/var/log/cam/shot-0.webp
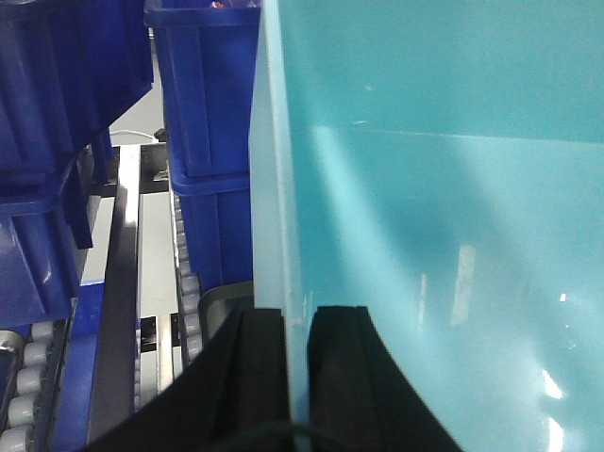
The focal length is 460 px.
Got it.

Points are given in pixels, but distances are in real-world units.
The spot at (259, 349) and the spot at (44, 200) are 42.3 cm apart.
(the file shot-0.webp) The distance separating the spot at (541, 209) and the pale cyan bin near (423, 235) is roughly 6.3 cm.
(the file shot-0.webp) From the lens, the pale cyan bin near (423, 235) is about 22.8 cm away.
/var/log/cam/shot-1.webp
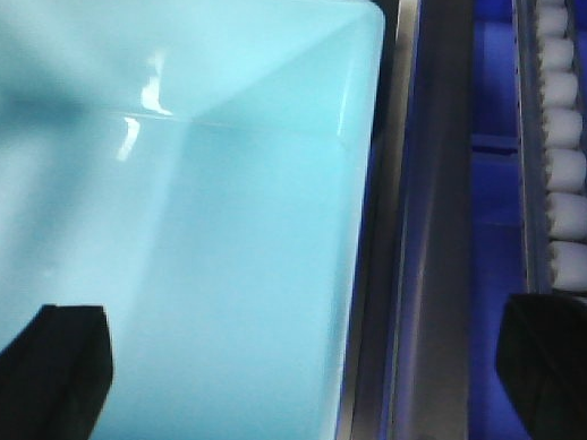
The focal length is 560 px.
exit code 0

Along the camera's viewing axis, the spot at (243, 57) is 29.9 cm out.
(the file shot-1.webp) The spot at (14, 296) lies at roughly 30.4 cm from the camera.
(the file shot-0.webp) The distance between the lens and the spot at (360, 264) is 22.5 cm.
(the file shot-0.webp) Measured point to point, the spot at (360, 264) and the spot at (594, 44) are 14.4 cm apart.
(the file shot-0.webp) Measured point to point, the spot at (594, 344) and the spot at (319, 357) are 18.6 cm apart.
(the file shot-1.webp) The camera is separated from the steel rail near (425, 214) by 32.0 cm.
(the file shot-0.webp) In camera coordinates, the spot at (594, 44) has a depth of 20.8 cm.
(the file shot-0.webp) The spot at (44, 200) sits 45.1 cm from the camera.
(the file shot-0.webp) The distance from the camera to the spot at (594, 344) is 21.8 cm.
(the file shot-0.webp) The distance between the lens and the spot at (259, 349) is 9.8 cm.
